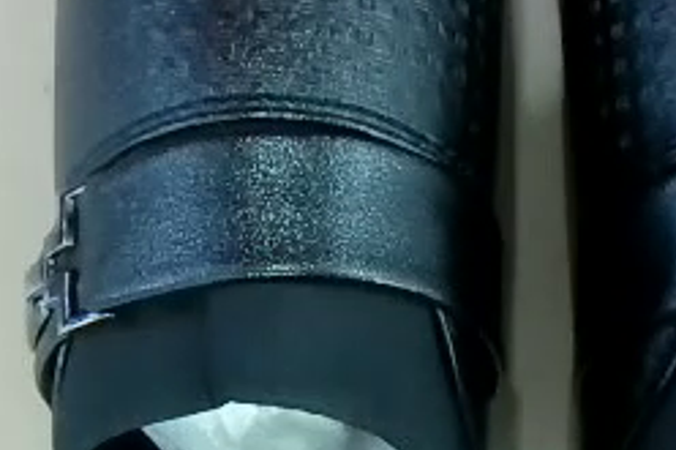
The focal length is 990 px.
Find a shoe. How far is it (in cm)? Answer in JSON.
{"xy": [265, 309], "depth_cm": 13.1}
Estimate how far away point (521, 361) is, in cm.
22.5
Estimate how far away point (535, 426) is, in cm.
23.0
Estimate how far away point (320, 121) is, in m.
0.138
